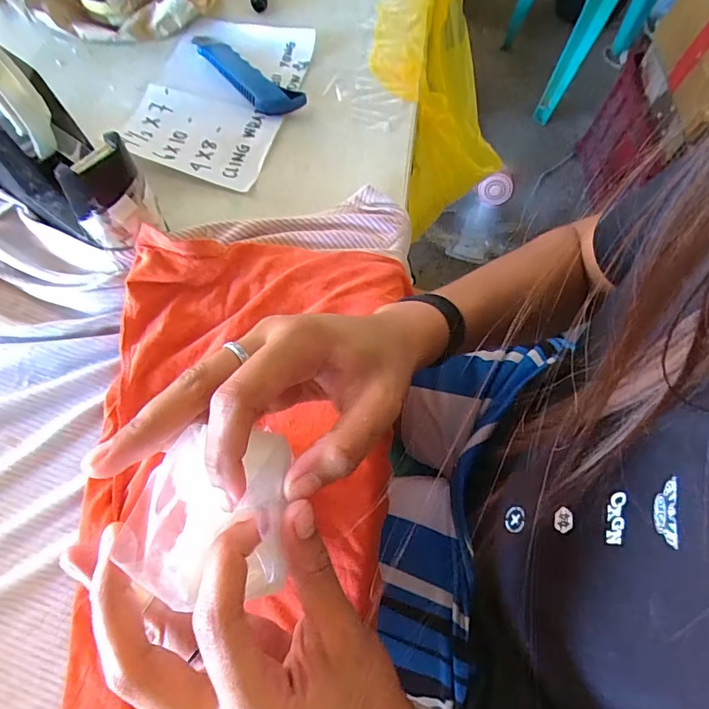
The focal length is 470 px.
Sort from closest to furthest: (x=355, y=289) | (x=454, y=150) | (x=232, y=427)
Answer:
(x=232, y=427), (x=355, y=289), (x=454, y=150)

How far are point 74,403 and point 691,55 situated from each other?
4.010 ft

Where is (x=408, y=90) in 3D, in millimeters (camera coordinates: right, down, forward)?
(53, -261, 462)

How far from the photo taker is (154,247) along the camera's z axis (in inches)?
12.66

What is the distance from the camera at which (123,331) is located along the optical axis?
1.063 feet

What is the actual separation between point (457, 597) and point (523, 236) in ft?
3.631

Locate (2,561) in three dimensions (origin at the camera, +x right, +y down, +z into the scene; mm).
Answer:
(-208, 123, 277)

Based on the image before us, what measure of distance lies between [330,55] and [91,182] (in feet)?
1.006

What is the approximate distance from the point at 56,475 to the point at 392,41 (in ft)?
1.648

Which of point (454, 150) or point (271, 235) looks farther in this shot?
point (454, 150)

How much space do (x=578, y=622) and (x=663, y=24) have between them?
54.13 inches

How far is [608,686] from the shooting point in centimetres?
22.1

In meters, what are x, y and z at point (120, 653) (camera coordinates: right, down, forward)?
(-0.082, 0.105, 0.164)

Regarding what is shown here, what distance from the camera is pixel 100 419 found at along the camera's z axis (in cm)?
31.2

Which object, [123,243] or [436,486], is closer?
[123,243]

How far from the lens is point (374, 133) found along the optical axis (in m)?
0.438

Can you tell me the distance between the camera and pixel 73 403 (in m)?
0.316

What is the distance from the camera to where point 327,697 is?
17.9 centimetres

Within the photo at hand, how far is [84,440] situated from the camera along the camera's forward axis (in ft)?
1.010

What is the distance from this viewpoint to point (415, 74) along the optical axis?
47.8cm

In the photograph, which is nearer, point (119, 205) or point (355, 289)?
point (119, 205)

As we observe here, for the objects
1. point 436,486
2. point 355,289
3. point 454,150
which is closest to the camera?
point 355,289

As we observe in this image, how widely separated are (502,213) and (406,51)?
865 mm
